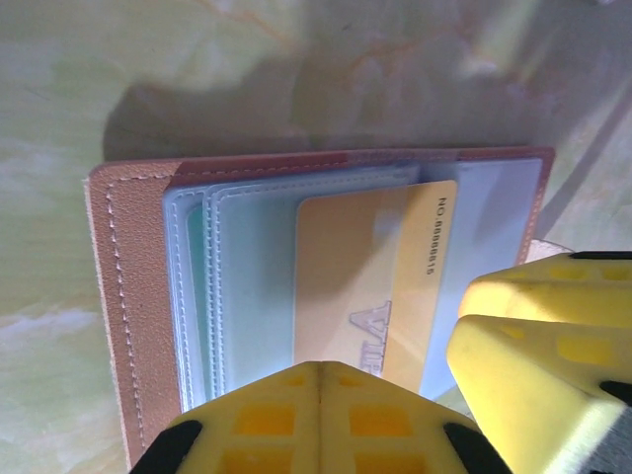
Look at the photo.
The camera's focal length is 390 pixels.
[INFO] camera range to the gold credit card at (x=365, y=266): 11.2 centimeters
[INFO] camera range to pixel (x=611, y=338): 8.2 centimeters
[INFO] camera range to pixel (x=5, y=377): 7.6 centimeters
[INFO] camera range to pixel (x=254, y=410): 7.0 centimeters
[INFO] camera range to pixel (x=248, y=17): 7.8 centimeters
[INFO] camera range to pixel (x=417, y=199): 11.6 centimeters
